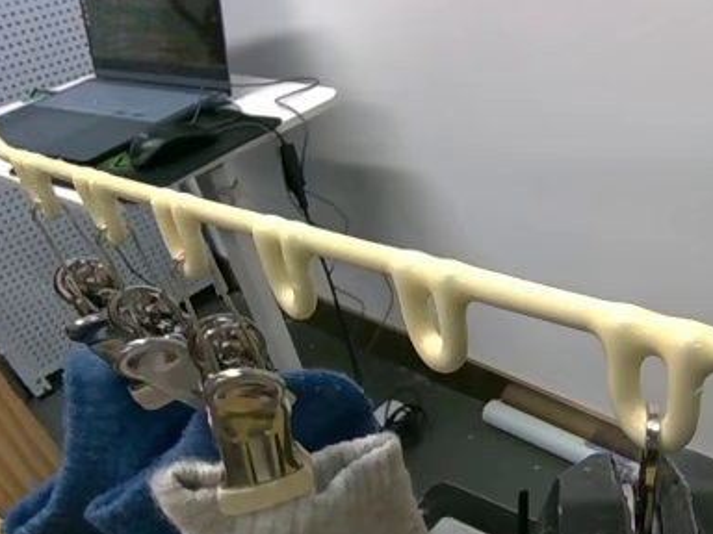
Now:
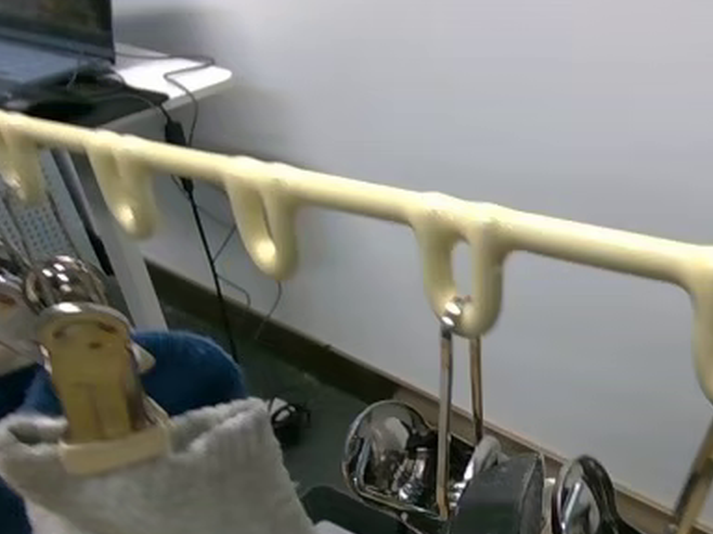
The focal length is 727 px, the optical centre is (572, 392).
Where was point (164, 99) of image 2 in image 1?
[277, 123]
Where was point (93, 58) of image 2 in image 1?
[212, 91]
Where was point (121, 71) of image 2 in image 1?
[237, 100]
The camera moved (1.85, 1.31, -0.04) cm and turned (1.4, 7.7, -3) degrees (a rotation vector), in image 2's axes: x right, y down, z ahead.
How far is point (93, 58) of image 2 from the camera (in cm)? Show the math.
Same point in image 1: (212, 91)
Lens distortion: too large to triangulate
Depth: about 95.4 cm
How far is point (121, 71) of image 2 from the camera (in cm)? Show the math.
Same point in image 1: (237, 100)
Lens distortion: too large to triangulate
Depth: about 94.7 cm
